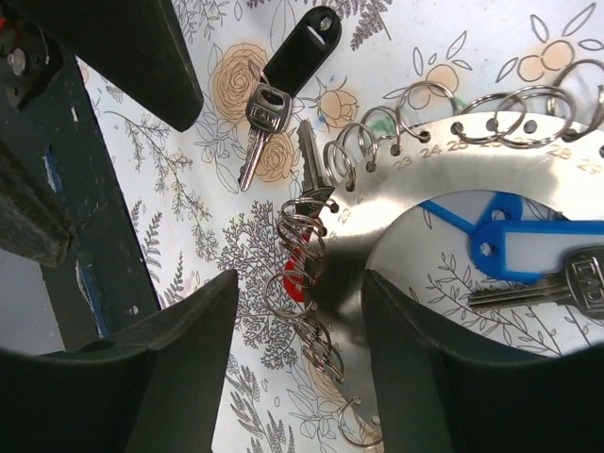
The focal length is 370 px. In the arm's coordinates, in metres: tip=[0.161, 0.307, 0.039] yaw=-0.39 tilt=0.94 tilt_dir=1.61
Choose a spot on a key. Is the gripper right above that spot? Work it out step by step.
Key: at (578, 287)
Spot straight below the gripper: (324, 270)
Gap right in the picture ~ 0.094 m
Gap up in the picture ~ 0.002 m
Picture right, in the arm's axes = (cos(yaw), sin(yaw)) = (cos(-0.39), sin(-0.39)) = (0.925, -0.380)
Picture up, in the arm's axes = (-sin(yaw), cos(yaw)) = (0.380, 0.925)
Move = gap right * picture right + gap up * picture up = 0.094 * (0.925, -0.380) + 0.002 * (0.380, 0.925) = (0.088, -0.034) m
Target = tip + move = (0.161, 0.307) + (0.088, -0.034) = (0.249, 0.273) m
Distance to move = sqrt(0.088**2 + (-0.034)**2) = 0.094 m
Lined up (within 0.02 m)? 0.094 >= 0.02, so no
